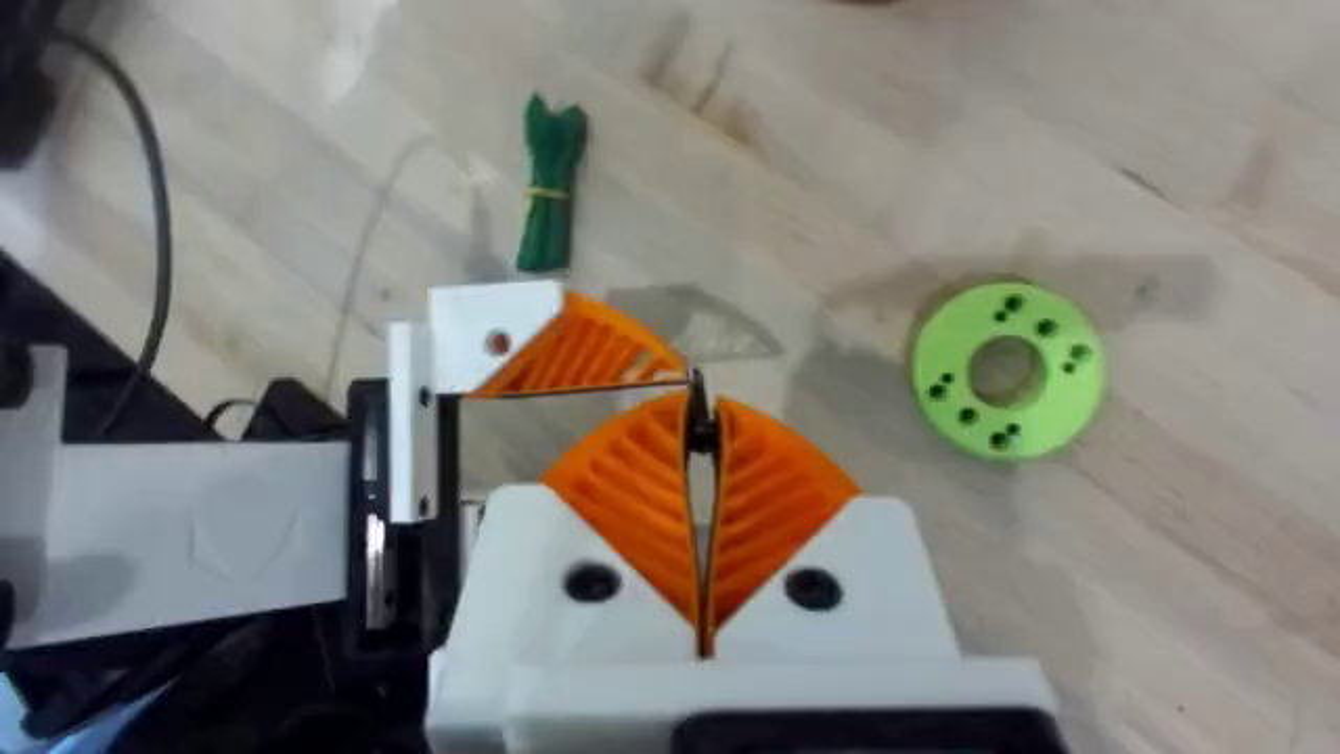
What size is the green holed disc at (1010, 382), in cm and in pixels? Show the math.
Real span ≈ 8.8 cm
Endpoints: (1010, 283), (1010, 459)
Span in the image = 459 - 283 = 176 px
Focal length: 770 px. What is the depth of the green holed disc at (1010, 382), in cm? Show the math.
Distance from the camera = focal length · real span / span in the image = 770 · 8.8 / 176 = 38.5 cm
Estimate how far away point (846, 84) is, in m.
0.407
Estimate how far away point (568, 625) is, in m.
0.108
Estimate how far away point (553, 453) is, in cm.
47.2
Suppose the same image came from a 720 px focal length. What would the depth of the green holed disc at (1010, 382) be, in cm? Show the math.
Distance from the camera = focal length · real span / span in the image = 720 · 8.8 / 176 = 36.0 cm
